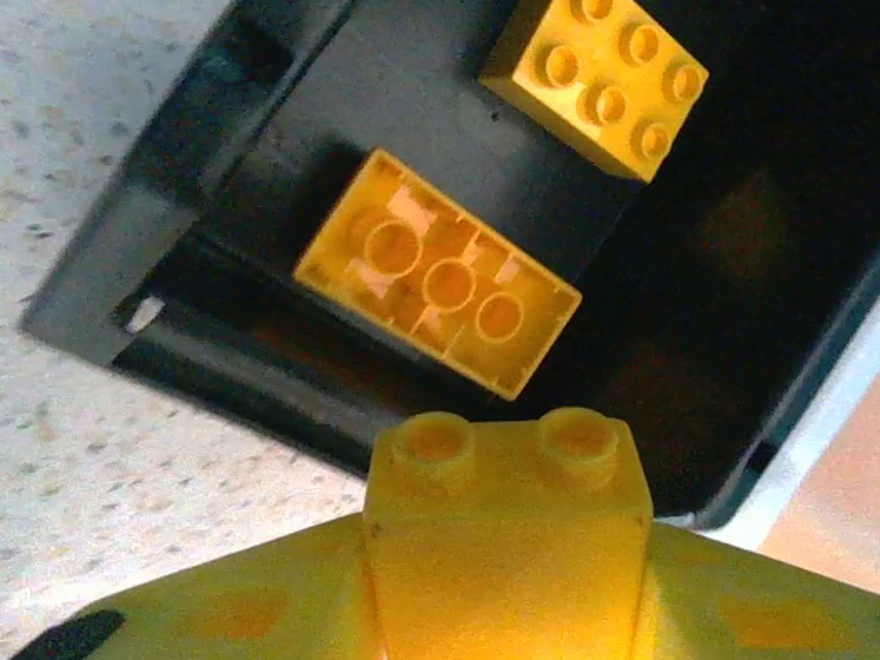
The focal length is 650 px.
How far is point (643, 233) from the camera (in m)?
0.180
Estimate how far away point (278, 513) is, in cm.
17.4
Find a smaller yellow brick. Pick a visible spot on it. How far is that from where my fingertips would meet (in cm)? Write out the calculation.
Where the fingertips would meet: pixel (504, 550), depth ≈ 9.3 cm
Smaller yellow brick: pixel (583, 60), depth ≈ 14.9 cm
Ahead = object depth − fingertip depth = 14.9 − 9.3 = 5.6 cm
Right of the fingertips ≈ 1.9 cm
Down from the fingertips ≈ -9.2 cm
Straight-line distance = √(ahead² + right² + down²) = √(5.6² + 1.9² + (-9.2)²) = 10.9 cm
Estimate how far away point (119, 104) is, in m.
0.132
